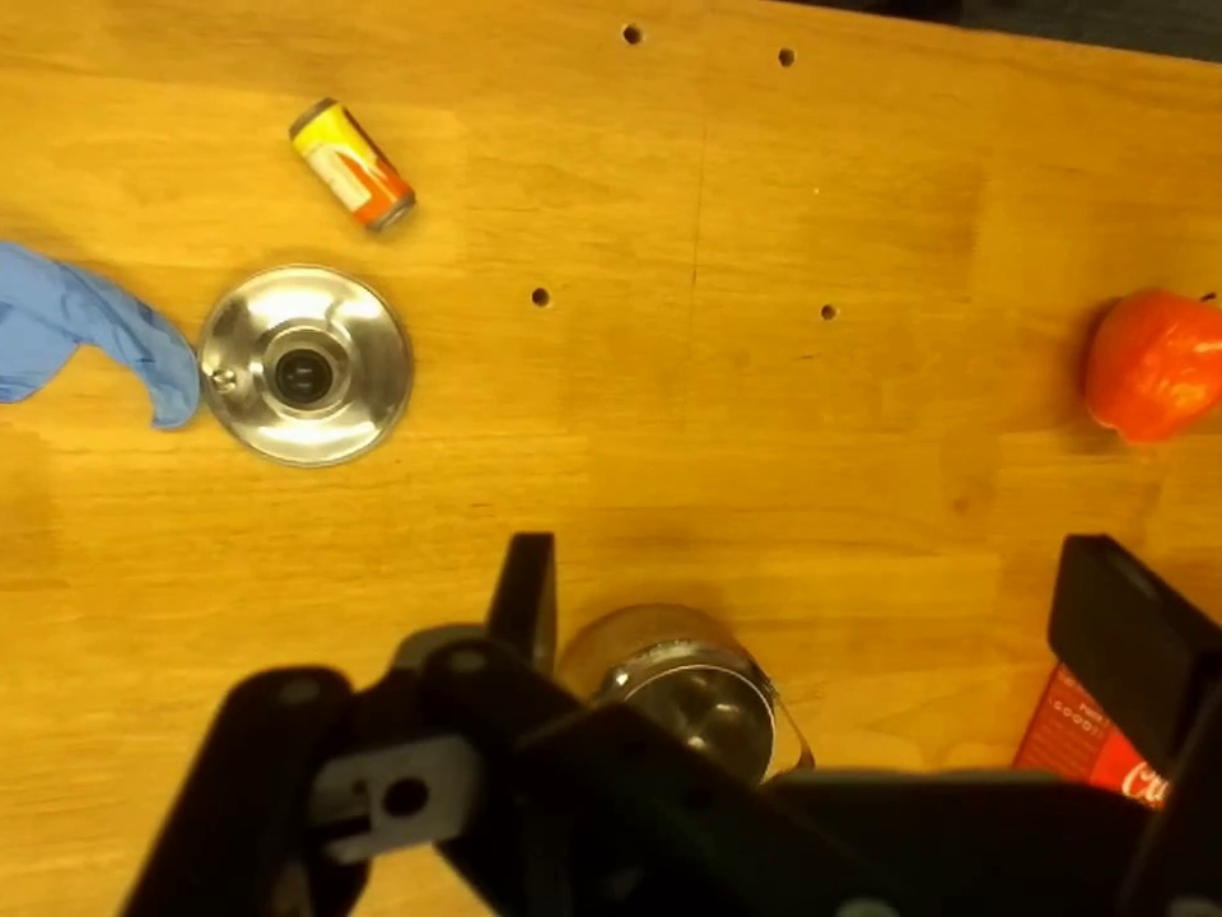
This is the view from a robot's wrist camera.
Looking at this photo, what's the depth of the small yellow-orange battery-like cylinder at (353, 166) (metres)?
0.404 metres
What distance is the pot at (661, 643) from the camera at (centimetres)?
47.5 centimetres
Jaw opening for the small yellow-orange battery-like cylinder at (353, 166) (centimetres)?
2.8 centimetres
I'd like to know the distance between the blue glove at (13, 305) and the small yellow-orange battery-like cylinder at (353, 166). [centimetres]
15.5 centimetres
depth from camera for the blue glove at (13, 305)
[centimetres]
39.8 centimetres
